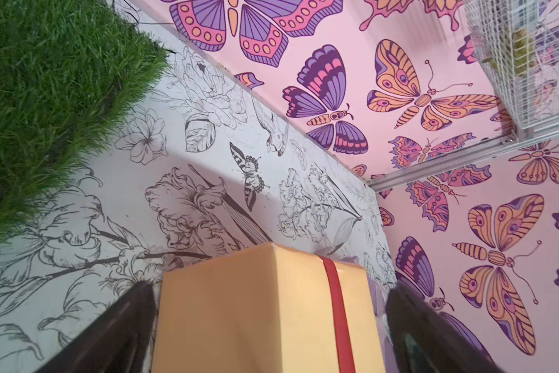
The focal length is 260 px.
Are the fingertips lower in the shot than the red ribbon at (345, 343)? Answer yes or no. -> no
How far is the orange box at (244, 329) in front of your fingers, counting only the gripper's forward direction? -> 3.9 cm
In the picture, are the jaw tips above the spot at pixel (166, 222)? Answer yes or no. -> no
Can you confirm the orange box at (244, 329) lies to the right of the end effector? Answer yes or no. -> no
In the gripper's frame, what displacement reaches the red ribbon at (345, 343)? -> right by 5.4 cm, down by 11.8 cm, forward by 4.8 cm
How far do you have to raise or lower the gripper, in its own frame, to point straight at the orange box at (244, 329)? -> down by 8.4 cm
